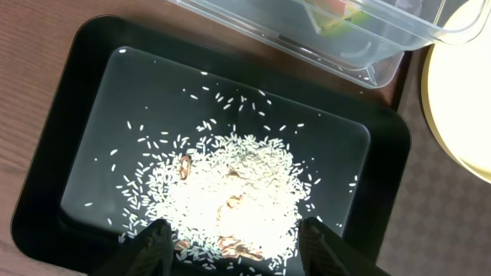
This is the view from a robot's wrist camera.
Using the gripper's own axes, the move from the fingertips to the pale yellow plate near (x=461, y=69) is 0.218 meters right, 0.016 meters up and 0.189 meters forward.
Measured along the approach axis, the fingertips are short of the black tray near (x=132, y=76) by 0.166 meters.
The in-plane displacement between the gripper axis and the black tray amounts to 0.087 meters left and 0.014 meters up.
